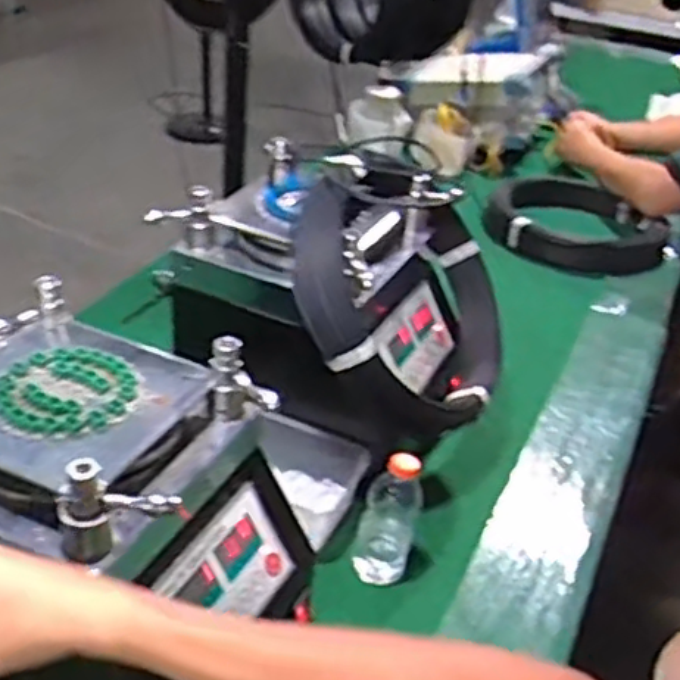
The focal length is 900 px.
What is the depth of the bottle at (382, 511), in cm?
86.6
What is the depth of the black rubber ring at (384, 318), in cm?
95.3
